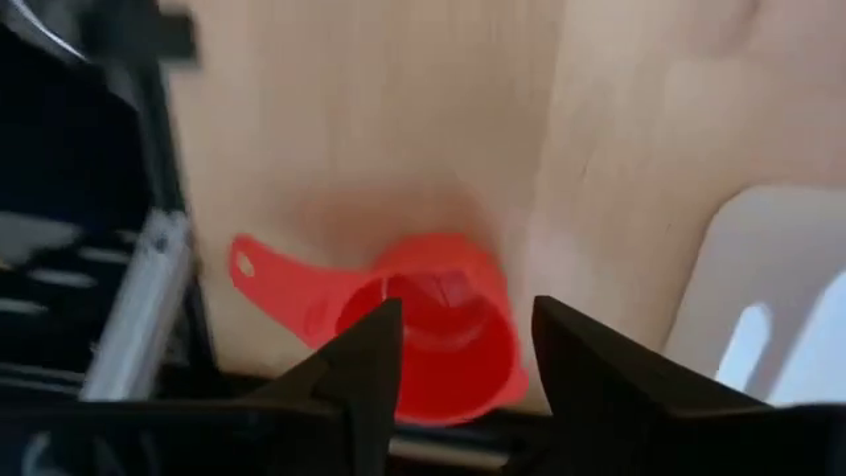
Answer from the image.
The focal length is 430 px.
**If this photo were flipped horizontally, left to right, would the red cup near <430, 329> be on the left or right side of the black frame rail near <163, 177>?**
Left

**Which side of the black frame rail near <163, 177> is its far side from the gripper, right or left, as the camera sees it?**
Left

